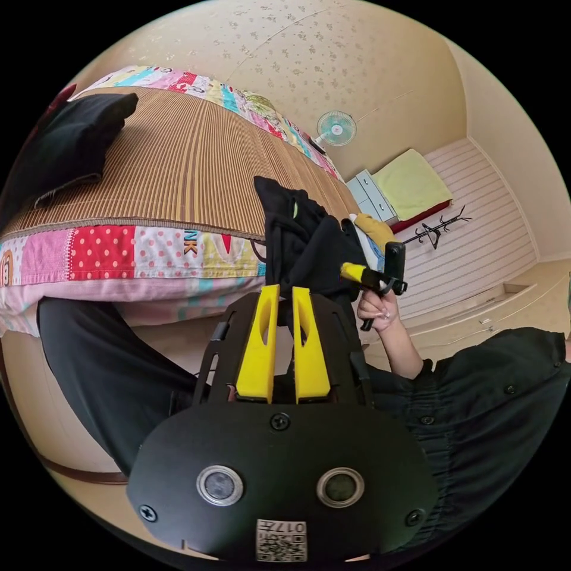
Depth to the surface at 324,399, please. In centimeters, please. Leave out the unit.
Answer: 6.0
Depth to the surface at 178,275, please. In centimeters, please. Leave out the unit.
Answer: 23.7
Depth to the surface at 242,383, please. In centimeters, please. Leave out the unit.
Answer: 6.3
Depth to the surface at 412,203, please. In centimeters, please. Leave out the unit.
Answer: 172.5
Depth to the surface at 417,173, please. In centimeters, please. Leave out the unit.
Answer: 156.3
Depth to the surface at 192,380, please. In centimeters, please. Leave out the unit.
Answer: 23.0
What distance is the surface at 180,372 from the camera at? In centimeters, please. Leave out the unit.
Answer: 22.1
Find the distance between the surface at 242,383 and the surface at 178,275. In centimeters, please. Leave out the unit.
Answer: 24.3
